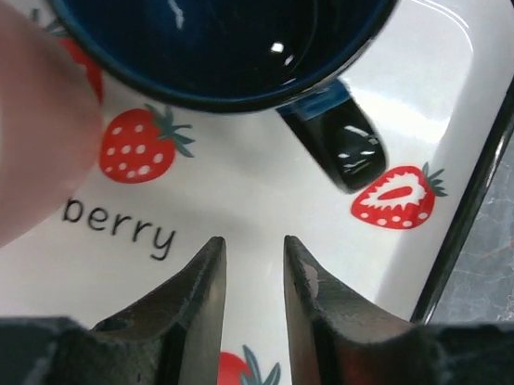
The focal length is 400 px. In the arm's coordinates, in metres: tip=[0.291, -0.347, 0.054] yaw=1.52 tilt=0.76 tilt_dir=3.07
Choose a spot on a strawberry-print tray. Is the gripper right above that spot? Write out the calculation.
Strawberry-print tray: pixel (226, 180)
Where the gripper would land: (252, 225)
Gap right in the picture ≈ -0.011 m
Gap up in the picture ≈ 0.021 m
Picture right, in the arm's axes = (cos(yaw), sin(yaw)) = (cos(1.52), sin(1.52)) = (0.051, 0.999)
Picture up, in the arm's axes = (-sin(yaw), cos(yaw)) = (-0.999, 0.051)
Move = gap right * picture right + gap up * picture up = -0.011 * (0.051, 0.999) + 0.021 * (-0.999, 0.051) = (-0.022, -0.010) m
New position = tip + move = (0.291, -0.347) + (-0.022, -0.010) = (0.269, -0.357) m
Distance to move = sqrt((-0.022)^2 + (-0.010)^2) = 0.024 m
Lined up (within 0.02 m)? 0.024 >= 0.02, so no
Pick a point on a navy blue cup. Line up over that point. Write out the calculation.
Navy blue cup: pixel (228, 42)
Where the gripper would land: (252, 225)
Gap right in the picture ≈ -0.009 m
Gap up in the picture ≈ 0.079 m
Picture right, in the arm's axes = (cos(yaw), sin(yaw)) = (cos(1.52), sin(1.52)) = (0.051, 0.999)
Picture up, in the arm's axes = (-sin(yaw), cos(yaw)) = (-0.999, 0.051)
Move = gap right * picture right + gap up * picture up = -0.009 * (0.051, 0.999) + 0.079 * (-0.999, 0.051) = (-0.079, -0.005) m
New position = tip + move = (0.291, -0.347) + (-0.079, -0.005) = (0.212, -0.352) m
Distance to move = sqrt((-0.079)^2 + (-0.005)^2) = 0.079 m
Lined up already (within 0.02 m)? 0.079 >= 0.02, so no
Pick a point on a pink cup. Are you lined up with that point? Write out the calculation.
Pink cup: pixel (2, 130)
Where the gripper would land: (252, 225)
Gap right in the picture ≈ -0.051 m
Gap up in the picture ≈ 0.040 m
Picture right, in the arm's axes = (cos(yaw), sin(yaw)) = (cos(1.52), sin(1.52)) = (0.051, 0.999)
Picture up, in the arm's axes = (-sin(yaw), cos(yaw)) = (-0.999, 0.051)
Move = gap right * picture right + gap up * picture up = -0.051 * (0.051, 0.999) + 0.040 * (-0.999, 0.051) = (-0.043, -0.049) m
New position = tip + move = (0.291, -0.347) + (-0.043, -0.049) = (0.248, -0.396) m
Distance to move = sqrt((-0.043)^2 + (-0.049)^2) = 0.065 m
Lined up (within 0.02 m)? 0.065 >= 0.02, so no
